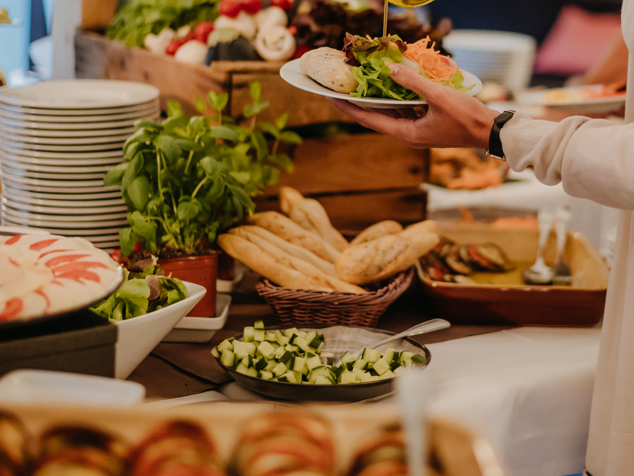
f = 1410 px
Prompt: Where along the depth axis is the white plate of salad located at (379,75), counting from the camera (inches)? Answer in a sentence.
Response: The white plate of salad located at (379,75) sits 66.9 in from the camera.

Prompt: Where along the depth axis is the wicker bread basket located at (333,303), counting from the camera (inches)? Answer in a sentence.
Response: The wicker bread basket located at (333,303) sits 70.5 in from the camera.

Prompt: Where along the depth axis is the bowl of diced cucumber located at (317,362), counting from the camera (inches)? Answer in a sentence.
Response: The bowl of diced cucumber located at (317,362) sits 64.6 in from the camera.

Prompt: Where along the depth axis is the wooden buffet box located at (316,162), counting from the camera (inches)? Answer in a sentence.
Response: The wooden buffet box located at (316,162) sits 85.1 in from the camera.

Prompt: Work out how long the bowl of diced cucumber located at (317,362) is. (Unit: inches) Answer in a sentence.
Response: The actual length of the bowl of diced cucumber located at (317,362) is close to 9.7 in.

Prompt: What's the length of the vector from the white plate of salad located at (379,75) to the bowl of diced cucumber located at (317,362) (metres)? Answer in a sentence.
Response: A straight line from the white plate of salad located at (379,75) to the bowl of diced cucumber located at (317,362) would be 0.348 m long.

